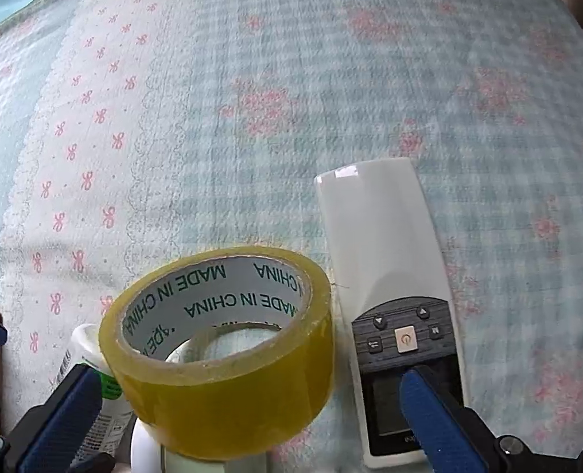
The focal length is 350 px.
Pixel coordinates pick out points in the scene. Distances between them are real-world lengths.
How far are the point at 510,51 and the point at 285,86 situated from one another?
0.201 metres

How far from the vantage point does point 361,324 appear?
0.564ft

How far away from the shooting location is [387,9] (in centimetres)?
25.5

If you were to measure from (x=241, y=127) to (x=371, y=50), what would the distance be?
4.69 inches

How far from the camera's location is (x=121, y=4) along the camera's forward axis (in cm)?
32.1

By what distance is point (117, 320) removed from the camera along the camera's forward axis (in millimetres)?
129

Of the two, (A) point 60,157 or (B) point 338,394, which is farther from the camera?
(A) point 60,157

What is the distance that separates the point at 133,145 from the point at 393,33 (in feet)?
0.734

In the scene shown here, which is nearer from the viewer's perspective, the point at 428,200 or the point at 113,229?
the point at 428,200

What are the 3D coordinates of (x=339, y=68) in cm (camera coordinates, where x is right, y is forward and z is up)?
(3.8, 23.8, 12.4)

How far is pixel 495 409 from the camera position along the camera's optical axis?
157mm

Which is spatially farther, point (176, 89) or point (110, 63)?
point (110, 63)

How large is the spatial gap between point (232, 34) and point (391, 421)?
306 millimetres

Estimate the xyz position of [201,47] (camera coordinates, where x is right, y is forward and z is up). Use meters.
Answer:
(-0.072, 0.267, 0.166)

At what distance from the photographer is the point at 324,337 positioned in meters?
0.120

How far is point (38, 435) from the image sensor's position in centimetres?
6.2

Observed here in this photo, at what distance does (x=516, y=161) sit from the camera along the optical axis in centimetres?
19.9
